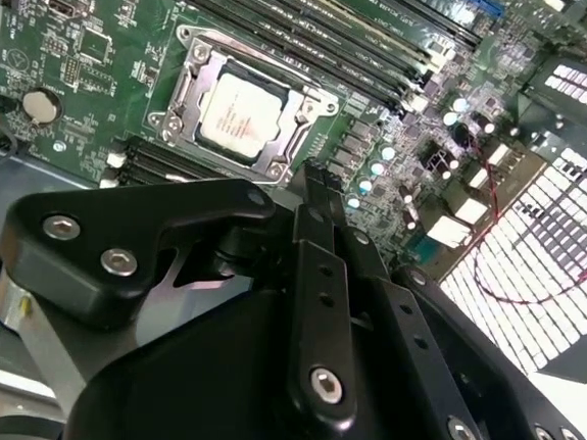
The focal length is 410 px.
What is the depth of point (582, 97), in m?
0.193
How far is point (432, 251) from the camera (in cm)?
28.6
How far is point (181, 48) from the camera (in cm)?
23.1
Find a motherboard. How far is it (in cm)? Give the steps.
Pixel: (142, 79)
Edge pixels: (5, 117), (517, 117)
Span in the image = 517 - 5 = 512 px
True span ≈ 32.0 cm
Distance = focal length × true span / span in the image = 410 × 32.0 / 512 = 25.6 cm
